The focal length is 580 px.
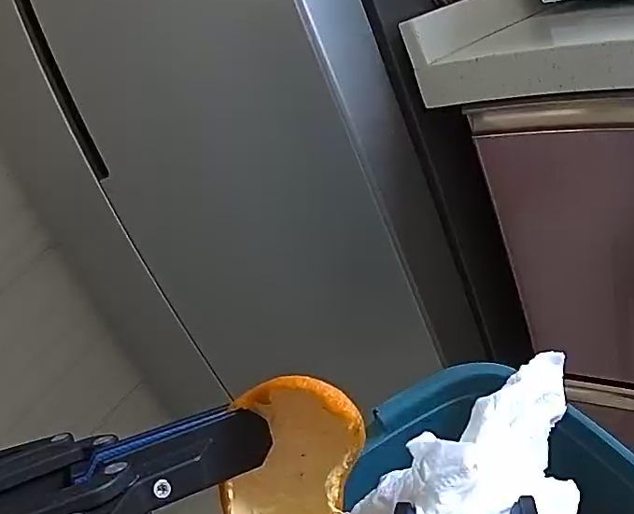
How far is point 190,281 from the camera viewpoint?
0.86 meters

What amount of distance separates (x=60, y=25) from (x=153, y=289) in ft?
1.56

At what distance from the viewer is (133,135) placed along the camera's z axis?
0.72 meters

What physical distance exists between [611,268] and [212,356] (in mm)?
701

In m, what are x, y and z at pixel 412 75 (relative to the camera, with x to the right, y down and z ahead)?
(0.081, -0.174, 0.520)

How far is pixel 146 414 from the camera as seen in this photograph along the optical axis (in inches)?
55.94

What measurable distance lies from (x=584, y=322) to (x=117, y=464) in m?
0.51

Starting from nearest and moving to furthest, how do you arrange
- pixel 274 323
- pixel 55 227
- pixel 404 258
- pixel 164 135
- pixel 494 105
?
pixel 494 105, pixel 404 258, pixel 164 135, pixel 274 323, pixel 55 227

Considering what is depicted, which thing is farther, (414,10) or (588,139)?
(414,10)

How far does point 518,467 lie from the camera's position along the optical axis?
4.45 inches

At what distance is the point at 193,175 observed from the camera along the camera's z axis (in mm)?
676

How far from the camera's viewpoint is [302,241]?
1.995ft

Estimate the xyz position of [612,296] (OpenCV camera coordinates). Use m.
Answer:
(0.279, 0.030, 0.495)

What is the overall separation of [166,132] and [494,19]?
386mm

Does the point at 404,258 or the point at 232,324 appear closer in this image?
the point at 404,258

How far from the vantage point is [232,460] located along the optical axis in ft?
0.53

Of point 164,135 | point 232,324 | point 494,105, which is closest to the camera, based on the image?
point 494,105

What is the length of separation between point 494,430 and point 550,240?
43.7cm

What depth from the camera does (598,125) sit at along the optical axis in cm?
41.8

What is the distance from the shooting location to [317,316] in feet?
2.23

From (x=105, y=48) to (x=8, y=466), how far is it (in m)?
0.61

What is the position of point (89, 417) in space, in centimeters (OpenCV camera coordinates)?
(-57.8, 35.7, 130.4)

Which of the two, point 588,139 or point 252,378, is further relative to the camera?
point 252,378
